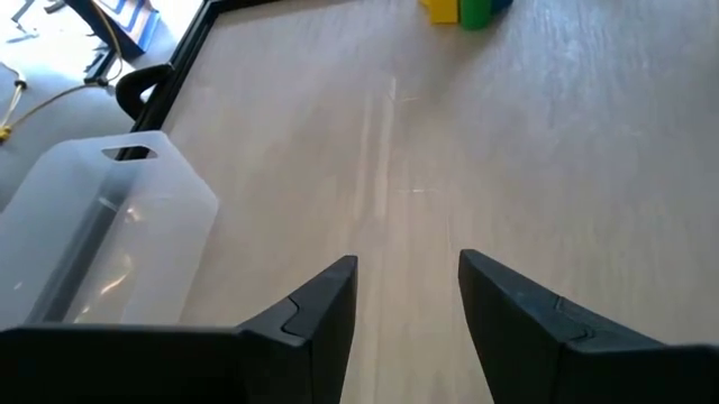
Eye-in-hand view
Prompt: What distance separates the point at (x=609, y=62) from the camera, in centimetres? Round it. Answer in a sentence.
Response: The point at (x=609, y=62) has a depth from the camera of 31 cm.

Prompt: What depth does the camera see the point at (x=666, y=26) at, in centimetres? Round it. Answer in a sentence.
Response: From where the picture was taken, the point at (x=666, y=26) is about 32 cm away.

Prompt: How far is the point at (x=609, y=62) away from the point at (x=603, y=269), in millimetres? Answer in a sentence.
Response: The vector from the point at (x=609, y=62) to the point at (x=603, y=269) has a length of 194 mm.

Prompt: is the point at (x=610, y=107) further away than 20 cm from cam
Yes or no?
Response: yes

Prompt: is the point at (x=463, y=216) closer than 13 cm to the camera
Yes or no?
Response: no

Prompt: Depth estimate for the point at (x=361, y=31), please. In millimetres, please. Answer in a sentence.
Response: The z-distance from the camera to the point at (x=361, y=31) is 425 mm.

